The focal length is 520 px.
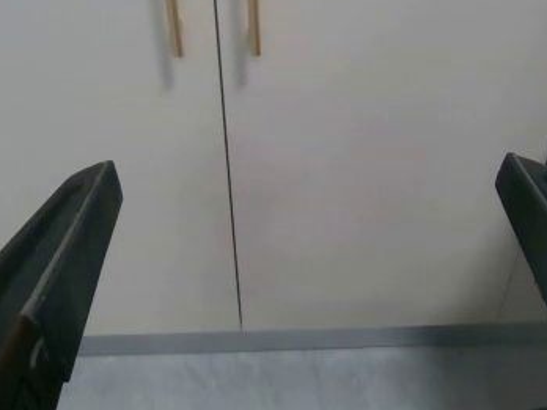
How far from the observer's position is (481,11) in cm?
51.9

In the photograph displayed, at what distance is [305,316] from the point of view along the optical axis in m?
0.776

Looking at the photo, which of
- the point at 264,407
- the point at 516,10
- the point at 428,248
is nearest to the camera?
the point at 516,10

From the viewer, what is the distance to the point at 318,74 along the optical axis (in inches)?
21.85

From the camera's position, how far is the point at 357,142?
60.4 centimetres

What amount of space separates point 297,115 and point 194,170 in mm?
142

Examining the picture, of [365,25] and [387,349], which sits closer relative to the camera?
[365,25]

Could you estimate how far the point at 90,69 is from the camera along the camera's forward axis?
54.7 cm

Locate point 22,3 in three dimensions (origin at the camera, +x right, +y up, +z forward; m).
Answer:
(-0.249, 0.199, 0.506)

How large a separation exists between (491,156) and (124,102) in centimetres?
43.0

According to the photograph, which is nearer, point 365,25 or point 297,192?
point 365,25

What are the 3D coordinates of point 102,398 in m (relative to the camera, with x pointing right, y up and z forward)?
(-0.275, -0.310, 0.830)

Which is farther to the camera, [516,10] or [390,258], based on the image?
[390,258]

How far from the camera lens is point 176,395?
0.835m

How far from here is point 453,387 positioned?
2.729 feet

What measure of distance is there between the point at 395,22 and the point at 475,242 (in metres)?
0.327

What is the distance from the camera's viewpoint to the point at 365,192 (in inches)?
25.40

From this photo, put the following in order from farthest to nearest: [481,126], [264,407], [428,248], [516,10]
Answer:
[264,407] → [428,248] → [481,126] → [516,10]

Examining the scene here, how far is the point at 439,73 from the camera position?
55.6cm

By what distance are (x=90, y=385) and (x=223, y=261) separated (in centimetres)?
34.8

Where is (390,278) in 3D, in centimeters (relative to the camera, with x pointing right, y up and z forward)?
(16.4, -10.4, 73.1)

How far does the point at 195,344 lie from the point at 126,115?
0.448 metres

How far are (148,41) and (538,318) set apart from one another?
2.205 feet
